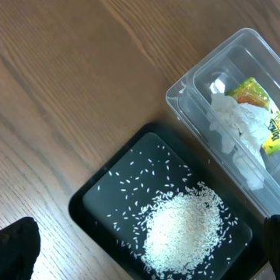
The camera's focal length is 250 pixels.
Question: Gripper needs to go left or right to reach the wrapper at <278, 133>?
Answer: Right.

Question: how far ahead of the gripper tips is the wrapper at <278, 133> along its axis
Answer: 300 mm.

